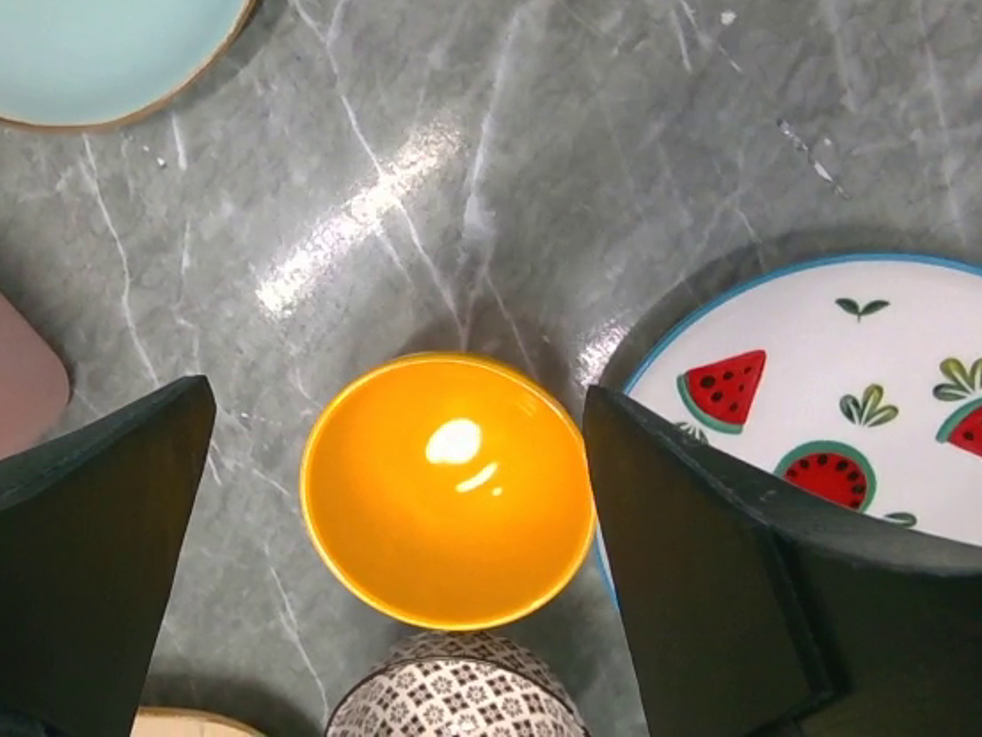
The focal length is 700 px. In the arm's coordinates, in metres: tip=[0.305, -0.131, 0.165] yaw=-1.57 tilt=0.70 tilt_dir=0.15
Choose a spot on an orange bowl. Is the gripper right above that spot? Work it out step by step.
Orange bowl: pixel (448, 492)
Spot straight below the gripper: (460, 290)
Offset right in the image ≈ -0.002 m
Offset up in the image ≈ -0.085 m
Image right, in the arm's axes = (cos(yaw), sin(yaw)) = (cos(-1.57), sin(-1.57)) = (0.001, -1.000)
Image up, in the arm's axes = (-sin(yaw), cos(yaw)) = (1.000, 0.001)
Move = offset right × image right + offset up × image up = -0.002 × (0.001, -1.000) + (-0.085) × (1.000, 0.001) = (-0.085, 0.002) m
Target = tip + move = (0.305, -0.131) + (-0.085, 0.002) = (0.220, -0.129) m
Distance to move = √((-0.085)² + 0.002²) = 0.085 m
Lined up (within 0.02 m)? 0.085 ≥ 0.02, so no
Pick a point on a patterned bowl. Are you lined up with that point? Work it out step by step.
Patterned bowl: pixel (444, 684)
Spot straight below the gripper: (460, 290)
Offset right in the image ≈ 0.002 m
Offset up in the image ≈ -0.145 m
Image right, in the arm's axes = (cos(yaw), sin(yaw)) = (cos(-1.57), sin(-1.57)) = (0.001, -1.000)
Image up, in the arm's axes = (-sin(yaw), cos(yaw)) = (1.000, 0.001)
Move = offset right × image right + offset up × image up = 0.002 × (0.001, -1.000) + (-0.145) × (1.000, 0.001) = (-0.145, -0.002) m
Target = tip + move = (0.305, -0.131) + (-0.145, -0.002) = (0.160, -0.133) m
Distance to move = √((-0.145)² + (-0.002)²) = 0.145 m
Lined up (within 0.02 m)? 0.145 ≥ 0.02, so no
